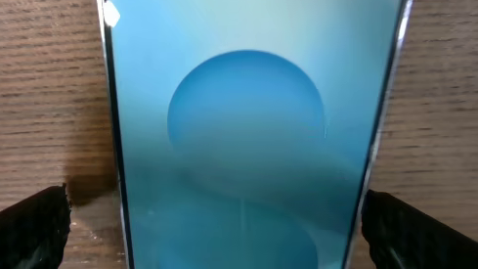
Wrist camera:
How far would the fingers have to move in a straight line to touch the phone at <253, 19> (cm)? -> 5.6
